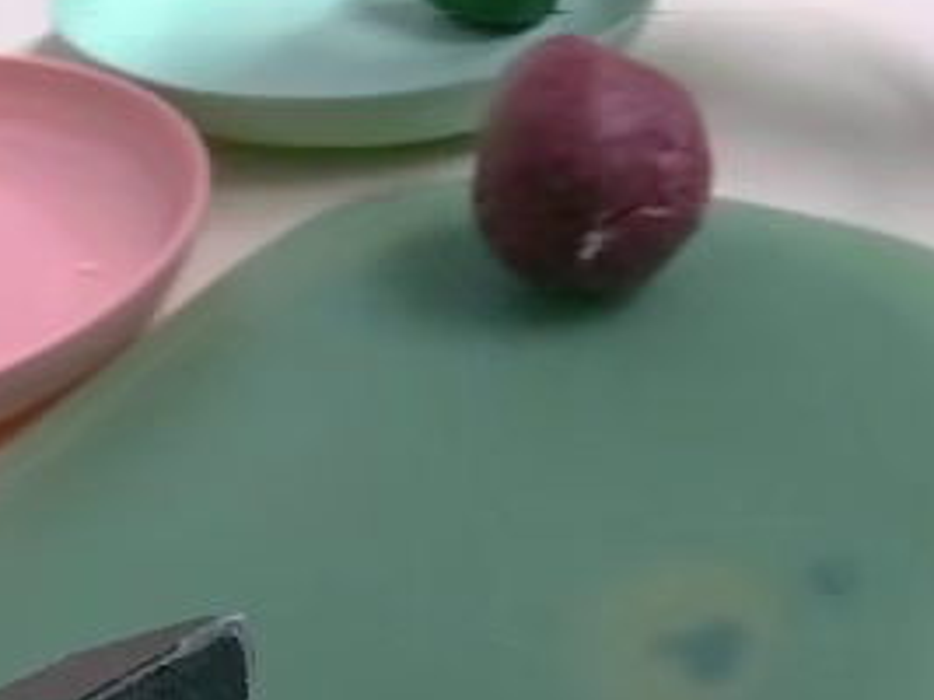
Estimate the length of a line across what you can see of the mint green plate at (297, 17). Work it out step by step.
Real span ≈ 18.8 cm
Edges: (54, 17), (645, 17)
Apparent span = 645 - 54 = 591 px
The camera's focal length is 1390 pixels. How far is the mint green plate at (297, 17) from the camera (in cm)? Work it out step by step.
Depth = focal length * real span / apparent span = 1390 * 18.8 / 591 = 44.2 cm
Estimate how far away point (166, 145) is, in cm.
36.5
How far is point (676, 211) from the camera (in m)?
0.31
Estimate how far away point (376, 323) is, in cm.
32.7
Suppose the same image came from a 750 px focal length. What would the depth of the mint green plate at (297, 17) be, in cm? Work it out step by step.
Depth = focal length * real span / apparent span = 750 * 18.8 / 591 = 23.9 cm
